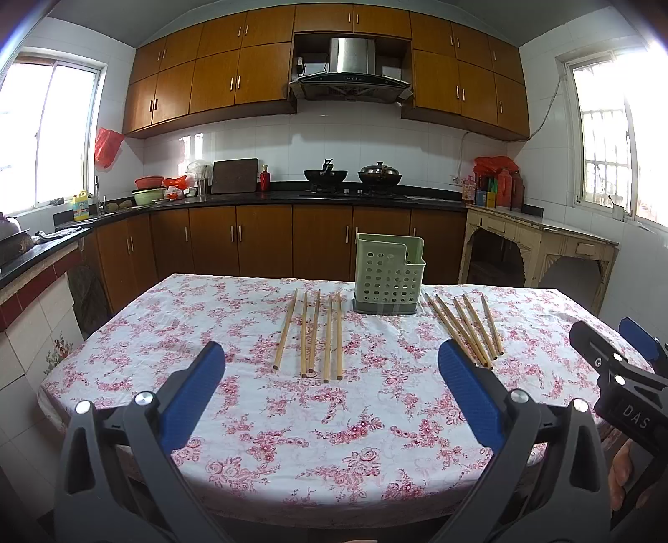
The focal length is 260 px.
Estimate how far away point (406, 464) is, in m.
0.193
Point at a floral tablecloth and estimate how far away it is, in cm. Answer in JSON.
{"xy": [259, 418], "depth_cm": 24.4}
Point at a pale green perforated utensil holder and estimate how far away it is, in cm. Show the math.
Location: (388, 274)
Edge pixels: (355, 273), (422, 276)
Apparent span = √((422 - 355)² + (276 - 273)²) = 67 px
Real span ≈ 12.8 cm
Depth = focal length × real span / apparent span = 260 × 12.8 / 67 = 49.7 cm
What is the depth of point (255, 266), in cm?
168.9
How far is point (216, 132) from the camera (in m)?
1.874
